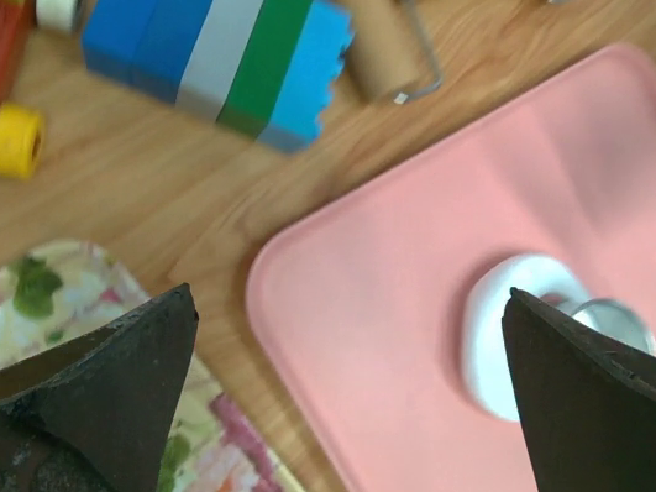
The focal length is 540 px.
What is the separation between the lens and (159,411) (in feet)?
0.402

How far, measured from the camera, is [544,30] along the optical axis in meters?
0.324

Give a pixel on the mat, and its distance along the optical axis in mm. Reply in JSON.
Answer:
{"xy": [377, 308], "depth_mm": 269}

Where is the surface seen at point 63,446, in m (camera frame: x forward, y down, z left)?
(0.082, 0.030, 0.040)

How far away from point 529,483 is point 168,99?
0.274m

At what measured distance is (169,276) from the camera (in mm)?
239

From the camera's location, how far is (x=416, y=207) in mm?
281

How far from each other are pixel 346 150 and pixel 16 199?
0.485ft

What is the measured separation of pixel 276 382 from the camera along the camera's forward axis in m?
0.251

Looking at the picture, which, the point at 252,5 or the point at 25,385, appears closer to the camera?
the point at 25,385

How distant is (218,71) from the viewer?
8.66 inches

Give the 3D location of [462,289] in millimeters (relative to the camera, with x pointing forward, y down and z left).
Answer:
(287, 24, -73)

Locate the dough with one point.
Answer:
(489, 331)

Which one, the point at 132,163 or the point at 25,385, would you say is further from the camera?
the point at 132,163

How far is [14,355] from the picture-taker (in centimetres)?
21.5

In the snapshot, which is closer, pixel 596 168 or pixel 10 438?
pixel 10 438

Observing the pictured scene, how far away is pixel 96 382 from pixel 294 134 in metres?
0.156

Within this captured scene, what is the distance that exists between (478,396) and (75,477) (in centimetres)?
21.8

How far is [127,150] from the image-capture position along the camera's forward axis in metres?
0.237
